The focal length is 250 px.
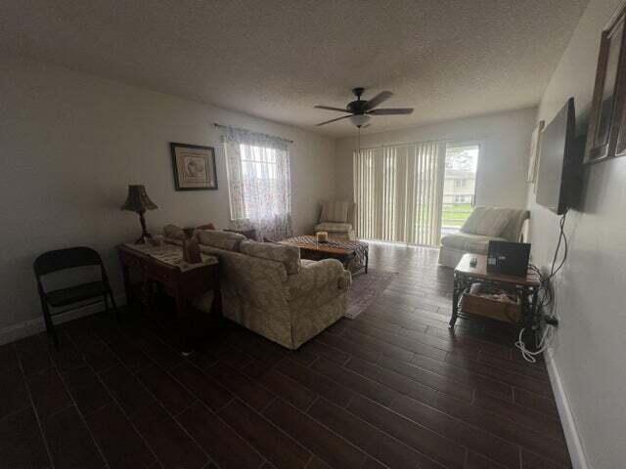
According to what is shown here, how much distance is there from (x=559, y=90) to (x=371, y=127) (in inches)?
121

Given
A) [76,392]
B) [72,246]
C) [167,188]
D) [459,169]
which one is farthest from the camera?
[459,169]

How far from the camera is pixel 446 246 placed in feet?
13.3

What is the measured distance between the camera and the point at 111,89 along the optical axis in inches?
107

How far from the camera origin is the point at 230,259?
217 centimetres

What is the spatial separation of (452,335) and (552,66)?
2.93 metres

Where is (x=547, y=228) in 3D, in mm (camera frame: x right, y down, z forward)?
(2287, -62, 2475)

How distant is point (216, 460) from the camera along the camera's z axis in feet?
4.19

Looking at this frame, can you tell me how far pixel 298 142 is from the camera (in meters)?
5.20

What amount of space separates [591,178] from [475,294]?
4.58 ft

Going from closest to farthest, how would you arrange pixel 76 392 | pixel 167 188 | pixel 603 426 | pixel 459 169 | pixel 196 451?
1. pixel 603 426
2. pixel 196 451
3. pixel 76 392
4. pixel 167 188
5. pixel 459 169

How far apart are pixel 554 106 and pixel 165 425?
434 centimetres

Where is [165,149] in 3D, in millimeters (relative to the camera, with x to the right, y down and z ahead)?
(-1866, -1085, 3213)

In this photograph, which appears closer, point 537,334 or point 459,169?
point 537,334

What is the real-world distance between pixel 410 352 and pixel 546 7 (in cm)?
269

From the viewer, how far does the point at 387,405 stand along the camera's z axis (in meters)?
1.57

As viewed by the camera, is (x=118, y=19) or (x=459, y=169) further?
(x=459, y=169)

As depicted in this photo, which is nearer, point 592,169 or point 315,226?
point 592,169

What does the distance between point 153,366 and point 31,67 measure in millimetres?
2836

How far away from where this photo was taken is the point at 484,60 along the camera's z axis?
2463mm

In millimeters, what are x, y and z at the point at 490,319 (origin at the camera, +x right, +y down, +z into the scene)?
(1614, 769, 2305)

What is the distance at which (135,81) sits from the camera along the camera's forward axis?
279 centimetres

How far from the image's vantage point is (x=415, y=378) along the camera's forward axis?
1781mm
